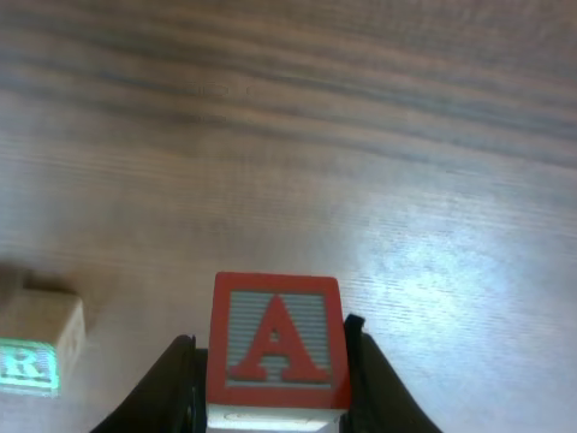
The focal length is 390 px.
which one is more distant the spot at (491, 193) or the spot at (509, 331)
the spot at (509, 331)
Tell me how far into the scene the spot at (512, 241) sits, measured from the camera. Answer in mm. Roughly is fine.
~182 mm
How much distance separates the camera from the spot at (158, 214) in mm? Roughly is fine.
~161 mm
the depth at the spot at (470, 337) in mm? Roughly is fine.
~210 mm
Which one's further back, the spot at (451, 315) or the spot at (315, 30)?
the spot at (451, 315)
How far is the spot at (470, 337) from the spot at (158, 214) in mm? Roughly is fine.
~169 mm
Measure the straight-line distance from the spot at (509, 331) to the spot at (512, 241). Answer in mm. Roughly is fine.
~57 mm
